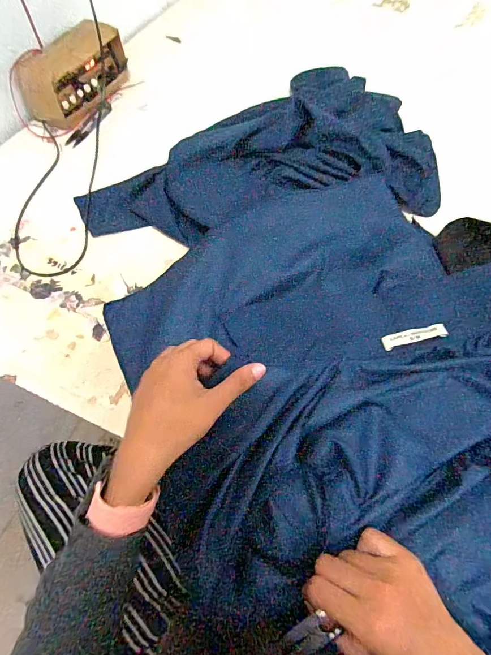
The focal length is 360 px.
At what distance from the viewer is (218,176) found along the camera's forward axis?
0.498 meters

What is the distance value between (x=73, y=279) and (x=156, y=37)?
0.584m

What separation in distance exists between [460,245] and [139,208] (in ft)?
1.389

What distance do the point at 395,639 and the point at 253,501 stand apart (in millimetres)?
133

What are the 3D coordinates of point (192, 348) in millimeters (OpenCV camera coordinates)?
(-49, 19, 332)

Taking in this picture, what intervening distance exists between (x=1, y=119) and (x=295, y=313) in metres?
0.563

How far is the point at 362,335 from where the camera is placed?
0.390 m

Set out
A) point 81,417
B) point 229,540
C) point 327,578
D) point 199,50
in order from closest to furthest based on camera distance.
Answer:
point 327,578, point 229,540, point 81,417, point 199,50

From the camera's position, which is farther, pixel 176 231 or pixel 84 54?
pixel 84 54

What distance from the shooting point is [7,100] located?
564 mm

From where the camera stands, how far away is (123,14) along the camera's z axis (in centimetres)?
73.0

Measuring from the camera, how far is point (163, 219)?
1.608ft

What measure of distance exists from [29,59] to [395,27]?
729 millimetres

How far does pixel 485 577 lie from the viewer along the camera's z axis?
1.009ft

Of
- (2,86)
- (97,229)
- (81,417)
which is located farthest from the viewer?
(2,86)

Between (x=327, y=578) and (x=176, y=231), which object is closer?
(x=327, y=578)

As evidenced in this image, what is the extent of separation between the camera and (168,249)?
1.576 feet

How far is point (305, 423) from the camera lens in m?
0.343

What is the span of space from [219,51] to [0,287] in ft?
2.069

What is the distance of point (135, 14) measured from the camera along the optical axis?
0.743 m

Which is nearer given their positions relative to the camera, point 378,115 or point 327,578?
point 327,578

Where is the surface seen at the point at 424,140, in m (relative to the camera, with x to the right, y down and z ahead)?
(0.246, -0.257, 0.498)

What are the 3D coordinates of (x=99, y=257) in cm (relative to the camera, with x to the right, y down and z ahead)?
(-19.1, -9.2, 47.5)
